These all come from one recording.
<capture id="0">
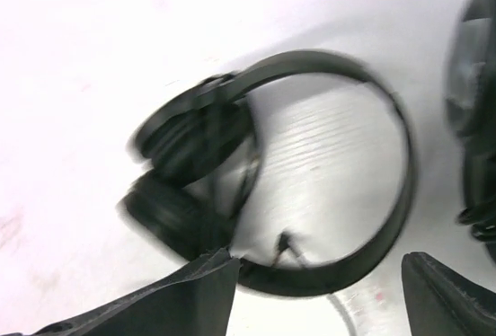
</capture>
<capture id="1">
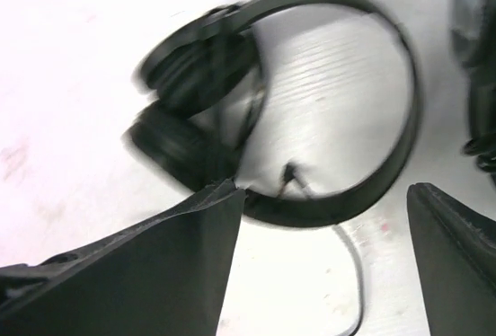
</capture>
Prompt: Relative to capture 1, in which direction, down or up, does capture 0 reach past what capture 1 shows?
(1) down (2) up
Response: 2

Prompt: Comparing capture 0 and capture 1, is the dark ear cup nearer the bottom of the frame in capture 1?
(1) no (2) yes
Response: 1

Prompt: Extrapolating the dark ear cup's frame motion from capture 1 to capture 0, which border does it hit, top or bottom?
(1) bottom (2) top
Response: 1

